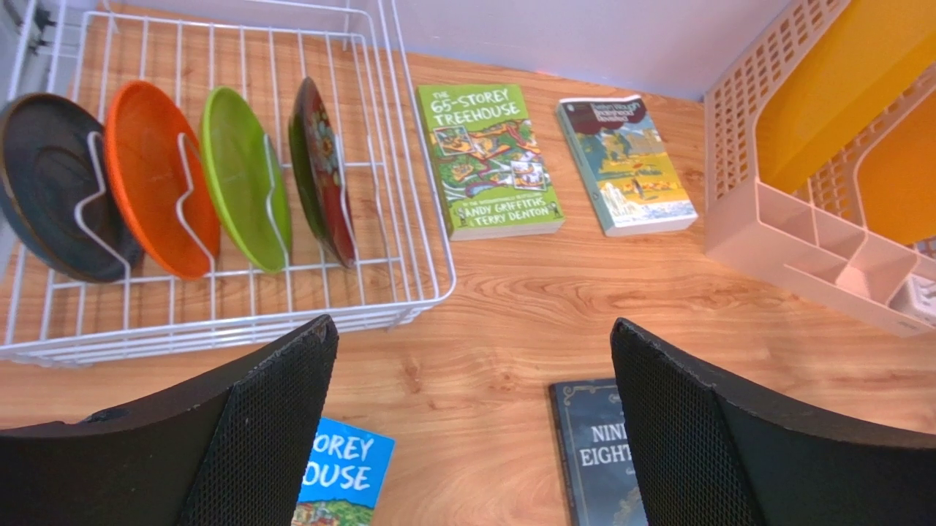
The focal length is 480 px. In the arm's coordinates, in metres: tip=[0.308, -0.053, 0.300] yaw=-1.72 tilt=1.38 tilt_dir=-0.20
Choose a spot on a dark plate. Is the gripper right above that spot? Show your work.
Dark plate: at (333, 210)
Going straight down, the gripper lands at: (383, 446)
Offset right in the image ≈ -0.061 m
Offset up in the image ≈ 0.153 m
Image right, in the arm's axes = (cos(yaw), sin(yaw)) = (cos(-1.72), sin(-1.72)) = (-0.149, -0.989)
Image up, in the arm's axes = (-sin(yaw), cos(yaw)) = (0.989, -0.149)
Move = offset right × image right + offset up × image up = -0.061 × (-0.149, -0.989) + 0.153 × (0.989, -0.149) = (0.160, 0.038) m
Goal = tip + move = (0.308, -0.053) + (0.160, 0.038) = (0.468, -0.015) m
Length of the move = √(0.160² + 0.038²) = 0.164 m
Lined up (within 0.02 m)? 0.164 ≥ 0.02, so no
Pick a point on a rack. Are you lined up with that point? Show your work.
Rack: at (151, 315)
Going straight down, the gripper lands at: (383, 446)
Offset right in the image ≈ -0.197 m
Offset up in the image ≈ 0.095 m
Image right, in the arm's axes = (cos(yaw), sin(yaw)) = (cos(-1.72), sin(-1.72)) = (-0.149, -0.989)
Image up, in the arm's axes = (-sin(yaw), cos(yaw)) = (0.989, -0.149)
Move = offset right × image right + offset up × image up = -0.197 × (-0.149, -0.989) + 0.095 × (0.989, -0.149) = (0.123, 0.181) m
Goal = tip + move = (0.308, -0.053) + (0.123, 0.181) = (0.431, 0.128) m
Length of the move = √(0.123² + 0.181²) = 0.219 m
Lined up (within 0.02 m)? 0.219 ≥ 0.02, so no
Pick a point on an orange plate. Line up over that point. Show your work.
Orange plate: at (144, 125)
Going straight down, the gripper lands at: (383, 446)
Offset right in the image ≈ -0.202 m
Offset up in the image ≈ 0.198 m
Image right, in the arm's axes = (cos(yaw), sin(yaw)) = (cos(-1.72), sin(-1.72)) = (-0.149, -0.989)
Image up, in the arm's axes = (-sin(yaw), cos(yaw)) = (0.989, -0.149)
Move = offset right × image right + offset up × image up = -0.202 × (-0.149, -0.989) + 0.198 × (0.989, -0.149) = (0.226, 0.170) m
Goal = tip + move = (0.308, -0.053) + (0.226, 0.170) = (0.534, 0.117) m
Length of the move = √(0.226² + 0.170²) = 0.283 m
Lined up already (within 0.02 m)? 0.283 ≥ 0.02, so no
